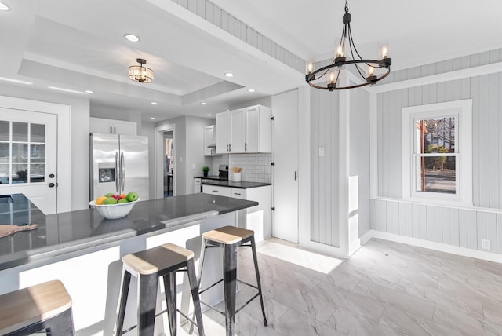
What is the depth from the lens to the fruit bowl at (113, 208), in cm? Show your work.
Edge pixels: (89, 202), (136, 202)
Physical size across the line of sight ≈ 30.2 cm
Apparent size = 136 - 89 = 47 px
Focal length ≈ 240 px
Distance = focal length × physical size / apparent size = 240 × 30.2 / 47 = 154.2 cm
